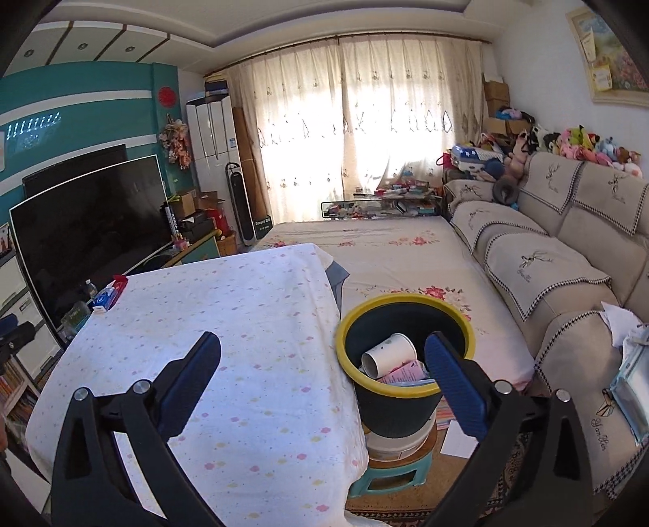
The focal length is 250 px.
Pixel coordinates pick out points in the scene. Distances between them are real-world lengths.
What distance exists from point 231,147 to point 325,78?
131.9cm

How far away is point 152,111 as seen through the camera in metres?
1.752

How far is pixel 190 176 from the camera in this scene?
95.47 inches

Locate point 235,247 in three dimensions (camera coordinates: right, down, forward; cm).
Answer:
(-92.4, -19.6, 253.8)

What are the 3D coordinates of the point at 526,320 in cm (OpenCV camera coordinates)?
(81.9, 21.9, 73.0)

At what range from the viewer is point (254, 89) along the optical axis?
238.0 centimetres

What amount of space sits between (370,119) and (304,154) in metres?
0.876

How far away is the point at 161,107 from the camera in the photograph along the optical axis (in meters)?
1.813

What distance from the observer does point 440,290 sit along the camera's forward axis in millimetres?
1243

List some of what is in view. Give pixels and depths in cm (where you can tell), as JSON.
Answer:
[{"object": "beige sofa", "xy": [568, 260]}, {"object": "floral mat", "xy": [406, 251], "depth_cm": 172.3}, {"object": "plastic bag", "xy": [629, 365]}, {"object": "white paper cup", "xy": [387, 353], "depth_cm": 41.5}]

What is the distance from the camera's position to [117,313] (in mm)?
447

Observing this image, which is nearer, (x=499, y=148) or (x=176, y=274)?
(x=176, y=274)

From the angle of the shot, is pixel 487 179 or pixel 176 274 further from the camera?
pixel 487 179

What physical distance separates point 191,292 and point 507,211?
6.204 feet

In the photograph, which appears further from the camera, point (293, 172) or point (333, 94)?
point (293, 172)

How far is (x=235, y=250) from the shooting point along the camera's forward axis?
255.4 cm

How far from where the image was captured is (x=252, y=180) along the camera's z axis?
2.769 metres

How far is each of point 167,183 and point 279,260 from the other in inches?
91.86
